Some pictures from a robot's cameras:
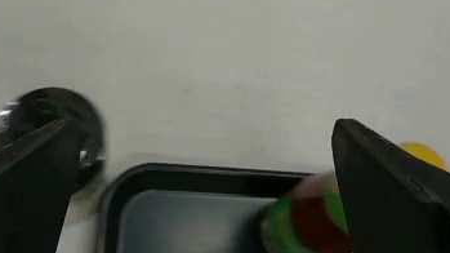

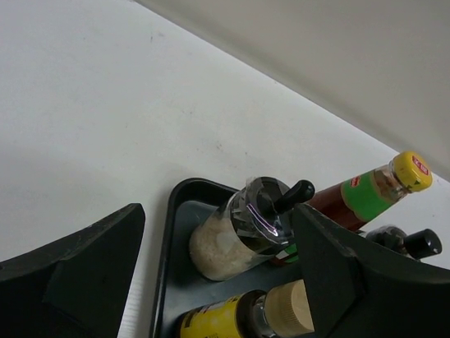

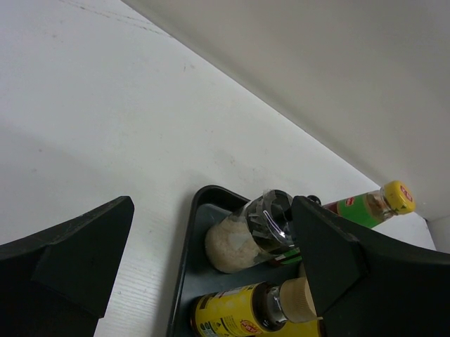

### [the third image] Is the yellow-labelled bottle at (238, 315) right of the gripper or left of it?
That's right.

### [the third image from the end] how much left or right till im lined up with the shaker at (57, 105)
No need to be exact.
For the shaker at (57, 105): 0.09 m to the left.

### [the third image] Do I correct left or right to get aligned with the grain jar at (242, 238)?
My answer: right.

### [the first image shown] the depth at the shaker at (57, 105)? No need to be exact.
0.29 m or so.

